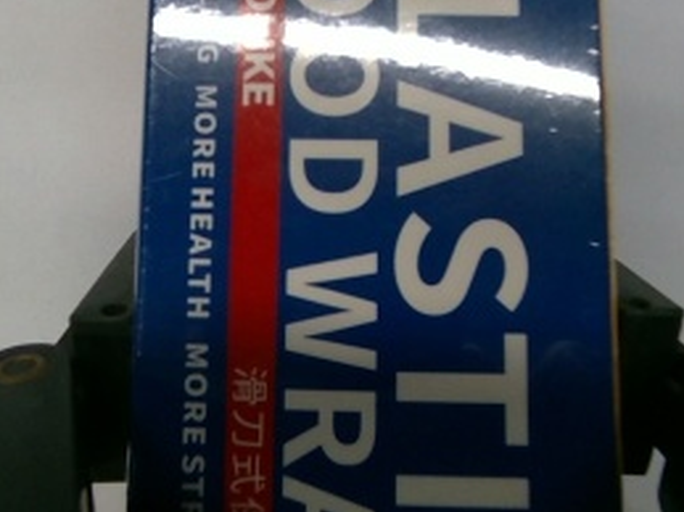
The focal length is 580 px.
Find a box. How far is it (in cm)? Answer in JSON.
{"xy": [402, 162], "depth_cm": 6.4}
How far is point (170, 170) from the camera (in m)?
0.065
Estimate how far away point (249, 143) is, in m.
0.065
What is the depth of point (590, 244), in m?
0.063
